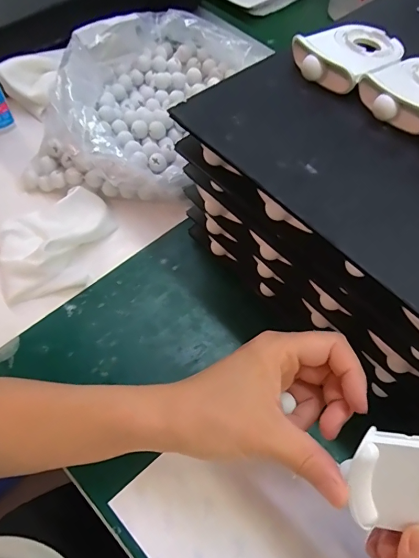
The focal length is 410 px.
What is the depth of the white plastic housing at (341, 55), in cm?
29.9
